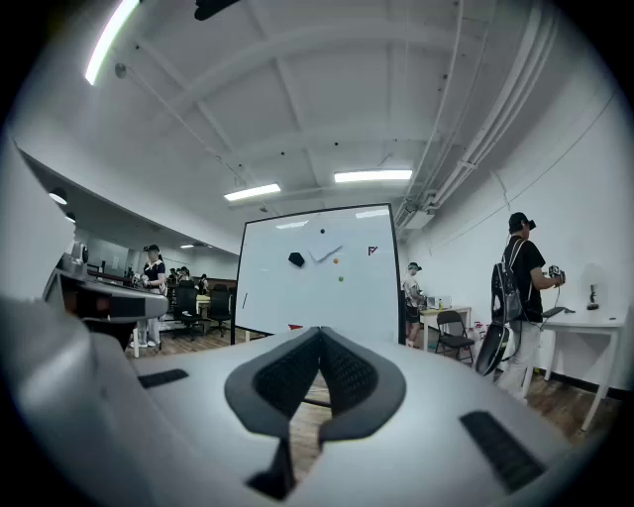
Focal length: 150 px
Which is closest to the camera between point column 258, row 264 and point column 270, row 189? Point column 258, row 264
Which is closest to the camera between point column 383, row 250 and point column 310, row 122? Point column 383, row 250
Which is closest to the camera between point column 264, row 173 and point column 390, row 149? Point column 390, row 149
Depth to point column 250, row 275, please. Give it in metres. Roughly 1.15 m
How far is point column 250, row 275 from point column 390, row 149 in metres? Roughly 3.35 m
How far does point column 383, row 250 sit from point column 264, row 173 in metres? Roughly 3.62 m
